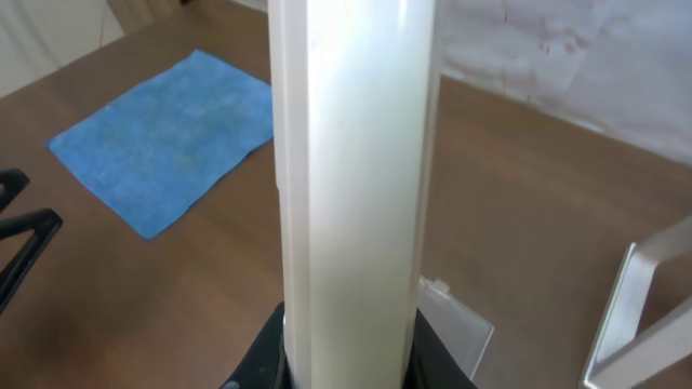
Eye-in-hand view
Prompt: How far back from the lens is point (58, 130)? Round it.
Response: Close to 58 centimeters.

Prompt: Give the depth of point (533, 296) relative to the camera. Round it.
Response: That's 36 centimeters.

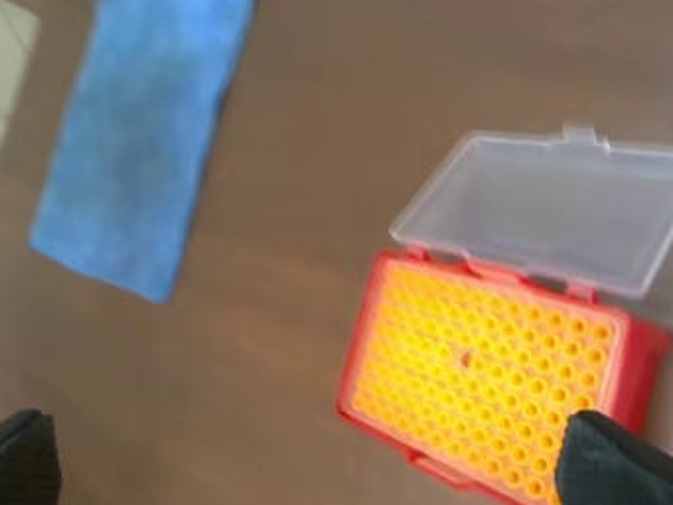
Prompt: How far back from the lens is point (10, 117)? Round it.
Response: Close to 87 centimeters.

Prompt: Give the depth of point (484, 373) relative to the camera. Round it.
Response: That's 28 centimeters.

